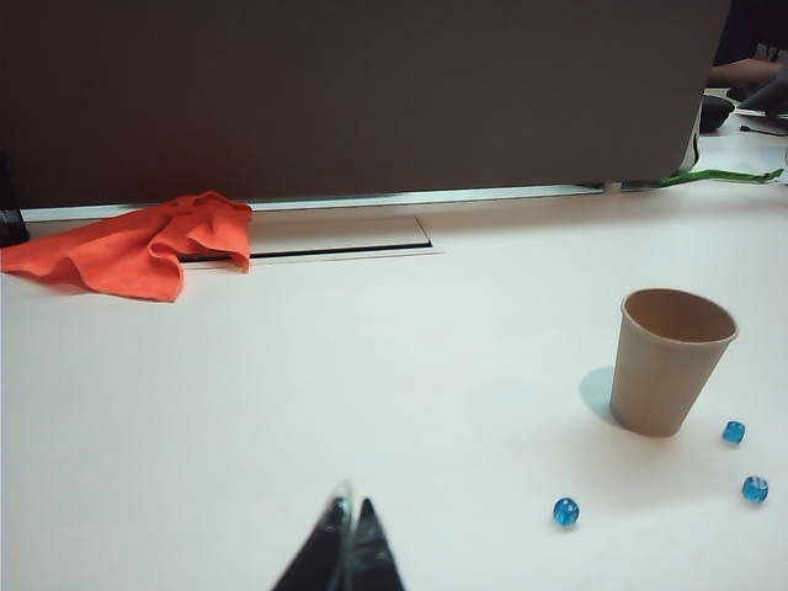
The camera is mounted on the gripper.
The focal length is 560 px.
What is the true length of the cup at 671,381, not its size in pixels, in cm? 10.7
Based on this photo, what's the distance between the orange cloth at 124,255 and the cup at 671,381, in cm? 53.5
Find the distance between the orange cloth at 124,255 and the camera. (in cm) 59.8
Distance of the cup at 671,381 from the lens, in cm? 37.9
